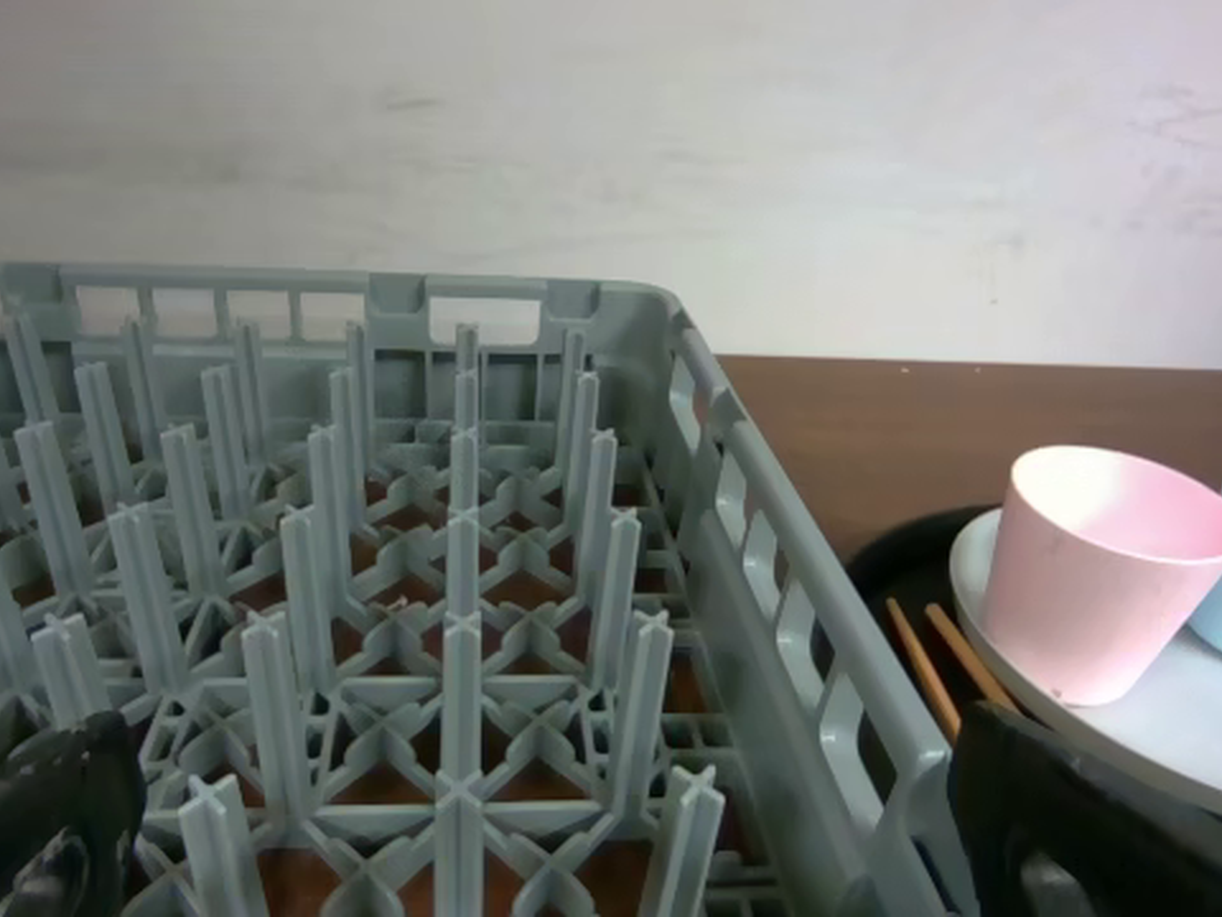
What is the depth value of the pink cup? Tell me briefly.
29.3 centimeters from the camera.
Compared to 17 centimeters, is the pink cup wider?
No.
